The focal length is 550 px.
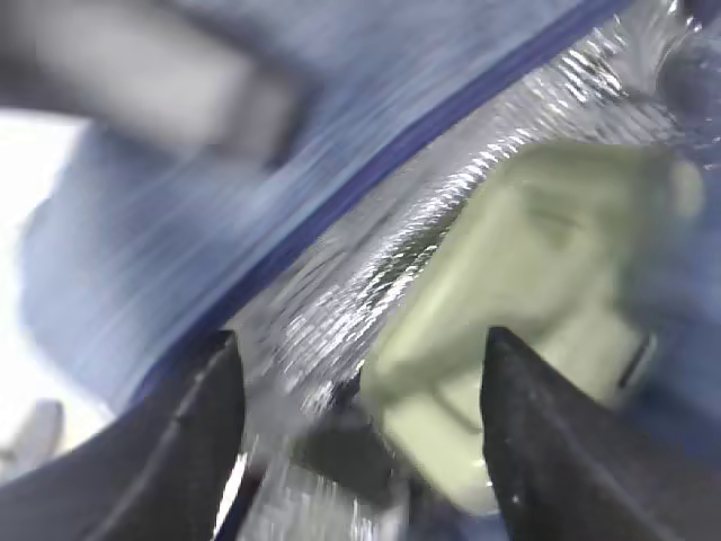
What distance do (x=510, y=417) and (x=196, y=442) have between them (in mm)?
53

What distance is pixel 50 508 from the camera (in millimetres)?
61

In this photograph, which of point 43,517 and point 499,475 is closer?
point 43,517

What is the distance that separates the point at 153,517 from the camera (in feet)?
0.234

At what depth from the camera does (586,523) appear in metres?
0.067

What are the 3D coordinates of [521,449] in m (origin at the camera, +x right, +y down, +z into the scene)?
(0.026, 0.033, 0.093)

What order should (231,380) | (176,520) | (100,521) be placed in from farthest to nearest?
(231,380) > (176,520) > (100,521)

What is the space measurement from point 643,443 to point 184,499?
6.7 cm

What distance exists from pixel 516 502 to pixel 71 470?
0.070 meters

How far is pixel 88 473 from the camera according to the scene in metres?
0.069

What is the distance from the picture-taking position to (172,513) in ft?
0.258

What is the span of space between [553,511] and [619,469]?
0.014 meters

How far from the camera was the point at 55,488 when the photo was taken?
6.5 cm

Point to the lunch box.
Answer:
(541, 259)

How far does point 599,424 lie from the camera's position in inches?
3.21

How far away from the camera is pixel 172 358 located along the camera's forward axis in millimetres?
114

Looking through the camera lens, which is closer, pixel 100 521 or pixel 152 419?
pixel 100 521

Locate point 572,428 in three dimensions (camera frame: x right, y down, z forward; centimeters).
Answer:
(3.0, 2.6, 8.0)
